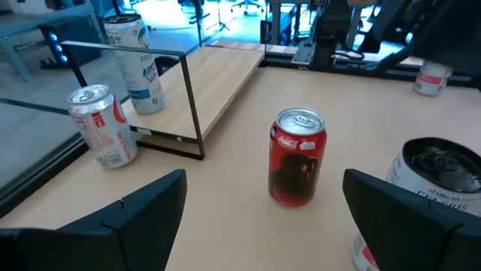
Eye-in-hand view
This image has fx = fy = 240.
<question>Can you see whether the red Coca-Cola can at column 297, row 130 or the silver-and-red can at column 95, row 110 is farther from the camera?</question>
<answer>The silver-and-red can.</answer>
<question>The red Coca-Cola can at column 297, row 130 length? Say it as you would aloud.</question>
<answer>Thirteen centimetres.</answer>
<question>Sanity check: how long is the silver-and-red can at column 95, row 110 really? Say it as you would aloud.</question>
<answer>Thirteen centimetres.</answer>
<question>Wider than 3 centimetres? I mean the red Coca-Cola can at column 297, row 130. Write 1 for yes and 0 for no.</question>
<answer>1</answer>
